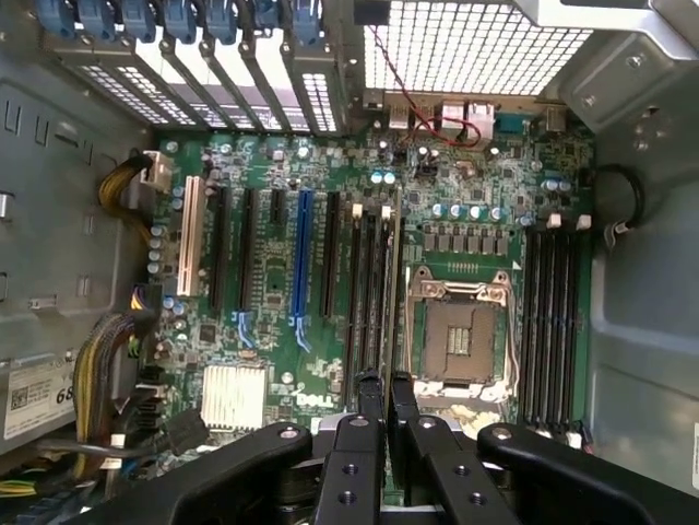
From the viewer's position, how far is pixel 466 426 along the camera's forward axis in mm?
303

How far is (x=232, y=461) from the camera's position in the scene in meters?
0.089

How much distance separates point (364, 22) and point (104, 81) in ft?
0.519

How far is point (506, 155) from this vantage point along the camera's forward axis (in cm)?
31.1

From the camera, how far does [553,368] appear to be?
11.73 inches

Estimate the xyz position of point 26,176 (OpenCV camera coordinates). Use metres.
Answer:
(-0.162, -0.046, 0.213)

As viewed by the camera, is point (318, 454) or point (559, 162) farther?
point (559, 162)

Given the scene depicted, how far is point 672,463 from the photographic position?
214 millimetres

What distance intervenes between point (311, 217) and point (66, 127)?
15.6cm

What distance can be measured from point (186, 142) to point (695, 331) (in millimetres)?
336

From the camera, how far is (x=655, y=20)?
0.177m

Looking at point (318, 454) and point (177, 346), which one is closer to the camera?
point (318, 454)

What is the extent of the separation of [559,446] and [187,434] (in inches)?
9.09

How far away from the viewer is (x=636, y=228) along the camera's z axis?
0.858 feet

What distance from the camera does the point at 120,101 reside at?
27.3 cm

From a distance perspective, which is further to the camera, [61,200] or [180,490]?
[61,200]

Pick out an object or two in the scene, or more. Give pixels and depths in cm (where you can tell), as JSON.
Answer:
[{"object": "ram", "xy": [392, 275]}, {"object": "socket", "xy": [464, 334], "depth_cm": 30.5}]

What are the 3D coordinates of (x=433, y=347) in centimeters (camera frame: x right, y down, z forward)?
(6.0, 5.7, 30.5)
